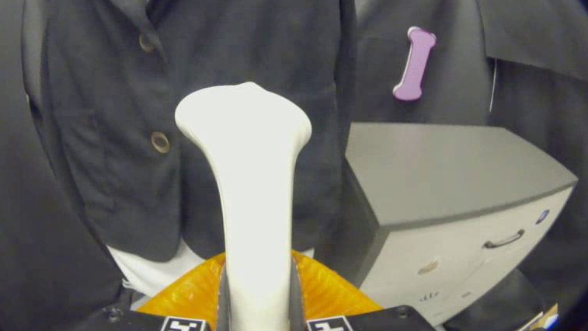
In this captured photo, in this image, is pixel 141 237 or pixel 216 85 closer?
pixel 216 85

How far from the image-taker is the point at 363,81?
74.2 cm

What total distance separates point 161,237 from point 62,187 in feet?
0.670

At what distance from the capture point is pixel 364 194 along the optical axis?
278 millimetres

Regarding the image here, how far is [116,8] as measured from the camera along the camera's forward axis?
0.167 meters

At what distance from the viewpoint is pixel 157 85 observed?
0.216 m

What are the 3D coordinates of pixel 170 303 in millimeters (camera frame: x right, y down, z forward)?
(-48, 66, 78)

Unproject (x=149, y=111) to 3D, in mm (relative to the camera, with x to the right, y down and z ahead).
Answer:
(-151, -65, 226)

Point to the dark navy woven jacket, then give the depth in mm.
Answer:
(225, 50), 218 mm

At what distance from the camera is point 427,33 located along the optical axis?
2.203 feet

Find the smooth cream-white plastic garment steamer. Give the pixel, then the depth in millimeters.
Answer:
(248, 182), 124 millimeters

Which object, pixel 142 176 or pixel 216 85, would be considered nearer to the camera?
pixel 216 85

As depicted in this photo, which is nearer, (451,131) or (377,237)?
(377,237)

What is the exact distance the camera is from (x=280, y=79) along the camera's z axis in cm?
24.0

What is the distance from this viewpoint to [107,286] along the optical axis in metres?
0.932

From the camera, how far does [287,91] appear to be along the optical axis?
0.245 meters

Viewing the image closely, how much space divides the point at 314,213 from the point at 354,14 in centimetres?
28.7

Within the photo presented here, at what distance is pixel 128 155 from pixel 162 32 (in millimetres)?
167

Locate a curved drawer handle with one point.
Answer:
(505,241)

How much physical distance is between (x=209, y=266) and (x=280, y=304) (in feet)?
0.143
